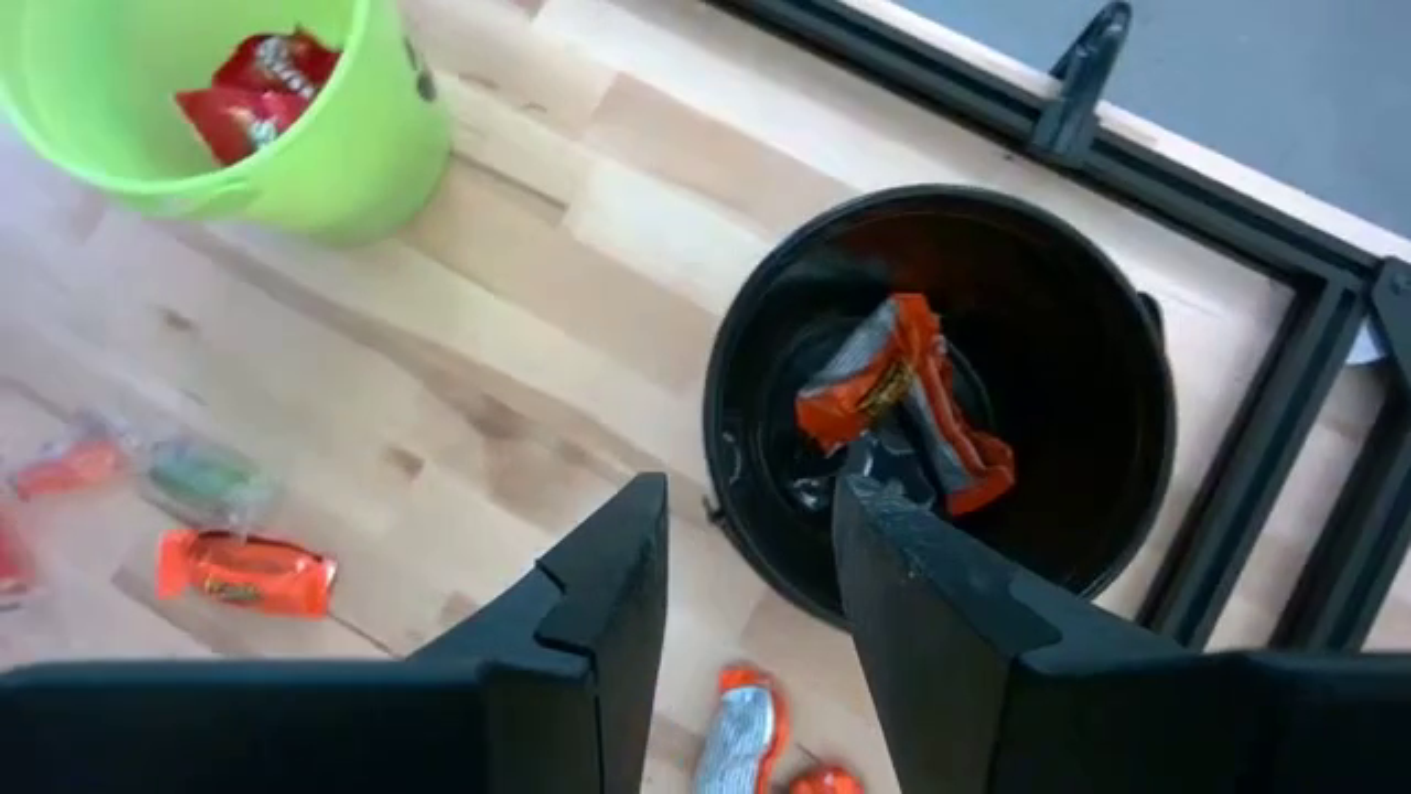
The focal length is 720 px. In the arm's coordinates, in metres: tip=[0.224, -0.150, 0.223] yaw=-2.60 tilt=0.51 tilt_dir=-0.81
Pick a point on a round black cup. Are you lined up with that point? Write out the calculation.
Round black cup: pixel (1050, 323)
Going straight down, the gripper lands at: (782, 498)
Offset right in the picture ~ 0.101 m
Offset up in the picture ~ 0.067 m
Picture right, in the arm's axes = (cos(yaw), sin(yaw)) = (cos(-2.60), sin(-2.60)) = (-0.857, -0.516)
Picture up, in the arm's axes = (-sin(yaw), cos(yaw)) = (0.516, -0.857)
Move = offset right * picture right + offset up * picture up = 0.101 * (-0.857, -0.516) + 0.067 * (0.516, -0.857) = (-0.052, -0.110) m
New position = tip + move = (0.224, -0.150) + (-0.052, -0.110) = (0.172, -0.260) m
Distance to move = sqrt((-0.052)**2 + (-0.110)**2) = 0.122 m
Lined up (within 0.02 m)? 0.122 >= 0.02, so no
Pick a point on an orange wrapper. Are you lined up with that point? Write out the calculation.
Orange wrapper: pixel (261, 574)
Going straight down, the gripper lands at: (782, 498)
Offset right in the picture ~ -0.242 m
Offset up in the picture ~ -0.036 m
Picture right, in the arm's axes = (cos(yaw), sin(yaw)) = (cos(-2.60), sin(-2.60)) = (-0.857, -0.516)
Picture up, in the arm's axes = (-sin(yaw), cos(yaw)) = (0.516, -0.857)
Move = offset right * picture right + offset up * picture up = -0.242 * (-0.857, -0.516) + (-0.036) * (0.516, -0.857) = (0.189, 0.156) m
New position = tip + move = (0.224, -0.150) + (0.189, 0.156) = (0.413, 0.006) m
Distance to move = sqrt(0.189**2 + 0.156**2) = 0.245 m
Lined up (within 0.02 m)? 0.245 >= 0.02, so no
